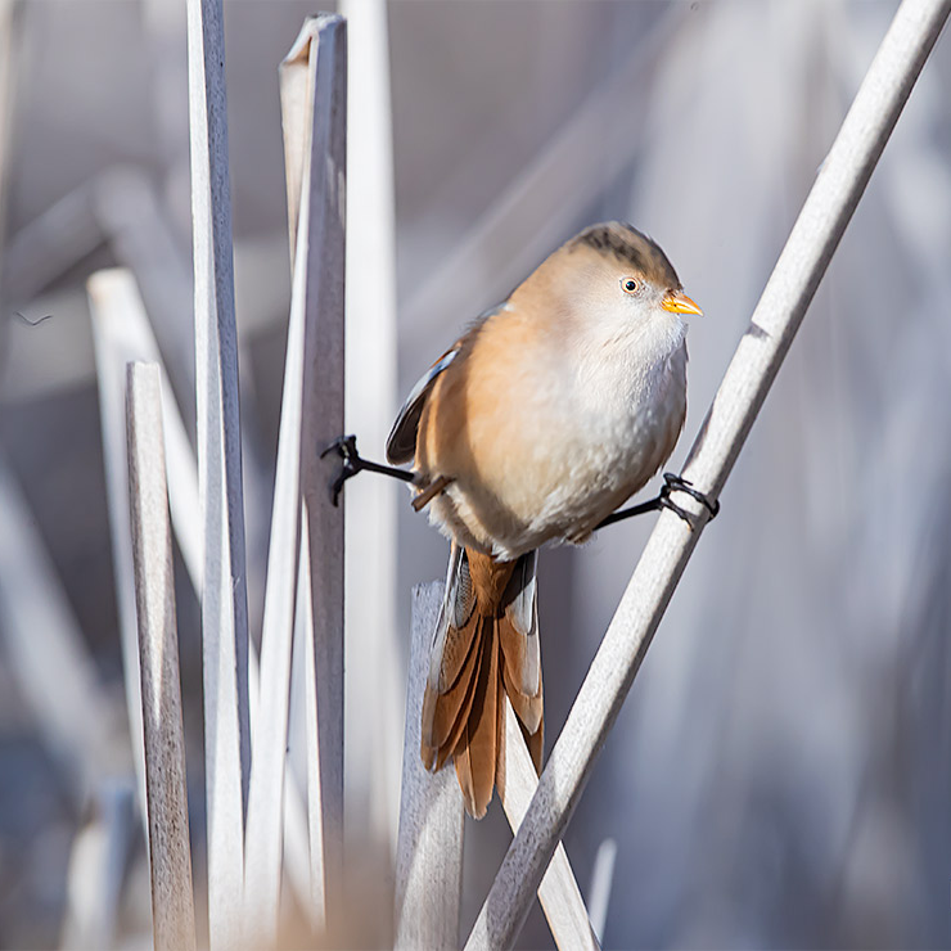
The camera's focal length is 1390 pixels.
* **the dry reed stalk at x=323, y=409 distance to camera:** 26.9 cm.
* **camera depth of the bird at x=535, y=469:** 29.2 cm.
